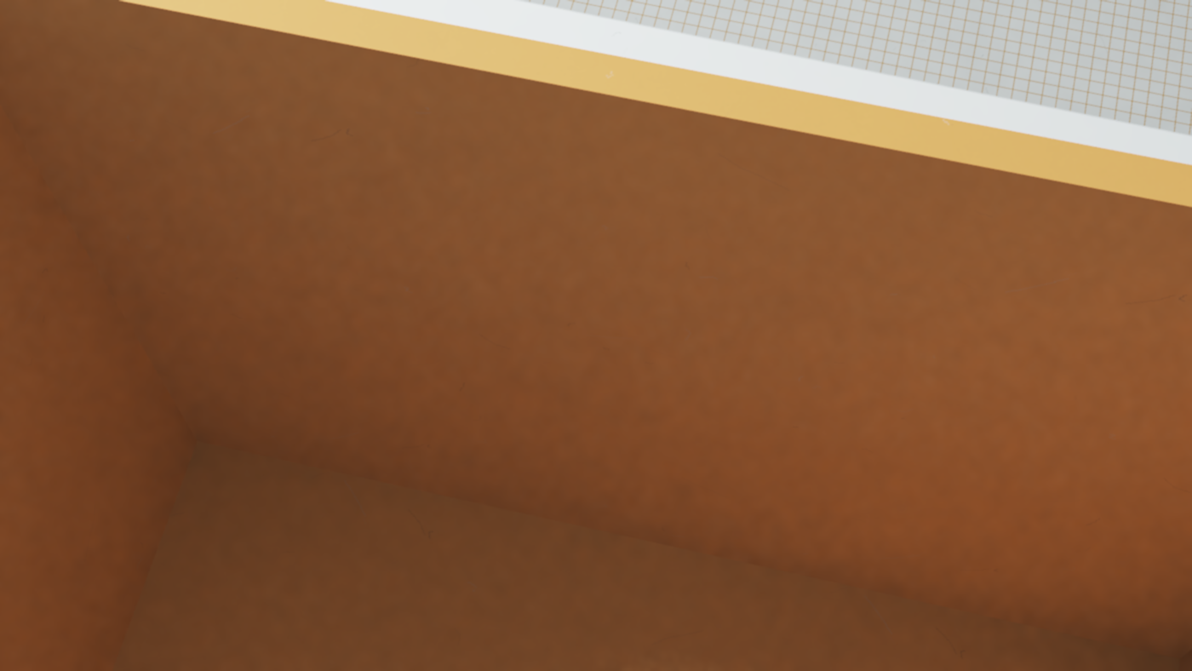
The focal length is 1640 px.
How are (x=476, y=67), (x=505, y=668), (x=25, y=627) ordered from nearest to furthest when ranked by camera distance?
1. (x=476, y=67)
2. (x=25, y=627)
3. (x=505, y=668)

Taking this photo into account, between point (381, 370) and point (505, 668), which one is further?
point (505, 668)

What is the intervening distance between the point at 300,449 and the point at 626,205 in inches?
7.63

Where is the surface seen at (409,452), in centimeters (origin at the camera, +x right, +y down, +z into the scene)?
(-5.1, 3.2, 44.5)

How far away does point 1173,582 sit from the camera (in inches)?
15.78

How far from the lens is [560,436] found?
40.9cm

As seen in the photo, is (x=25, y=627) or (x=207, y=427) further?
(x=207, y=427)

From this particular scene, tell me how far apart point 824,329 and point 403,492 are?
18.3cm

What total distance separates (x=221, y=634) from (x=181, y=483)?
48mm

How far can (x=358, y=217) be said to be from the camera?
1.083 feet

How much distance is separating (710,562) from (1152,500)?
0.138 metres

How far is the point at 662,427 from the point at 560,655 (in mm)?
93

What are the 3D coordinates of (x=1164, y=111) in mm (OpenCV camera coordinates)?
(505, -199, 1454)

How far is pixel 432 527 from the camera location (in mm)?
466

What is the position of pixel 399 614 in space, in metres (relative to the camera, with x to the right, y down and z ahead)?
(-0.055, 0.078, 0.455)

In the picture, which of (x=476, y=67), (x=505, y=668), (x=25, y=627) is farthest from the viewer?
(x=505, y=668)

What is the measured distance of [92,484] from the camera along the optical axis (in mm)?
408

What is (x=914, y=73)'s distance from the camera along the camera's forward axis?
1.474 meters

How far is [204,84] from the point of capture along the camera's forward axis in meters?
0.298

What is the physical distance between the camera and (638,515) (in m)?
0.447

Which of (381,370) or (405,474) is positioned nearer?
(381,370)

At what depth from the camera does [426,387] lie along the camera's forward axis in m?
0.401

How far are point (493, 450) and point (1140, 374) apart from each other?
17.7 centimetres
